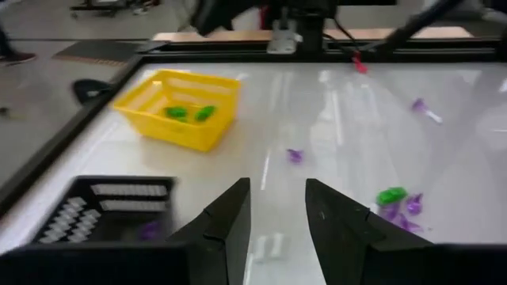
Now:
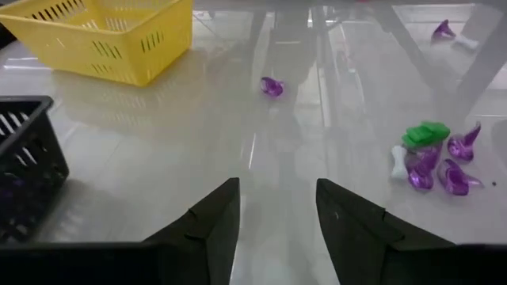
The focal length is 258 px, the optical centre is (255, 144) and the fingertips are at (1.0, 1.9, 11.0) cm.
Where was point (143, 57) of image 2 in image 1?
[208, 135]
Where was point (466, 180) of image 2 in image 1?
[409, 227]
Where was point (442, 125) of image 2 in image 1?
[402, 189]
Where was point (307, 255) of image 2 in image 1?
[309, 270]
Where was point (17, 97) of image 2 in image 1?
[149, 177]
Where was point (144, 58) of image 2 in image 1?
[208, 135]
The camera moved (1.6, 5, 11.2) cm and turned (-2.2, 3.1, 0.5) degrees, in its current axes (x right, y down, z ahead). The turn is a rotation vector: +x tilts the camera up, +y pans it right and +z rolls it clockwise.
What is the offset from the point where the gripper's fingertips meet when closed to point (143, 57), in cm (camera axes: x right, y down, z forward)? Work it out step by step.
Match in image 1: (208, 135)
Lens distortion: small
With the camera's turn undone = (208, 135) rotated by (2.2, -3.1, -0.5) degrees = (193, 125)
Parallax in y = 125 - 57 = 68 px
Pixels from centre = 125 - 144 = -19 px
Depth = (focal length * move down - pixels from centre * move ahead) / parallax = (258 * 5 - (-19) * 11.2) / 68 = (1290 - (-212.8)) / 68 = 1502.8 / 68 = 22.1 cm
Right of the camera ~ -9.7 cm
Down from the camera ~ -7.6 cm
Offset = (right, down, depth) - fingertips = (-9.7, -7.6, 22.1) - (1.0, 1.9, 11.0) = (-10.7, -9.5, 11.1) cm
Between the fingers? no
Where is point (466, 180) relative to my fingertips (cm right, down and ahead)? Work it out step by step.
Match in image 1: (409, 227)
Lens distortion: small
With the camera's turn undone = (409, 227) rotated by (2.2, -3.1, -0.5) degrees = (390, 213)
Parallax in x = 390 - 466 = -76 px
Pixels from centre = 390 - 255 = 135 px
Depth = (focal length * move right - pixels from centre * move ahead) / parallax = (258 * 1.6 - 135 * 11.2) / (-76) = (412.8 - 1512) / (-76) = -1099.2 / (-76) = 14.5 cm
Right of the camera ~ 12.0 cm
Down from the camera ~ 2.1 cm
Offset = (right, down, depth) - fingertips = (12.0, 2.1, 14.5) - (1.0, 1.9, 11.0) = (11.0, 0.2, 3.5) cm
Between the fingers? no
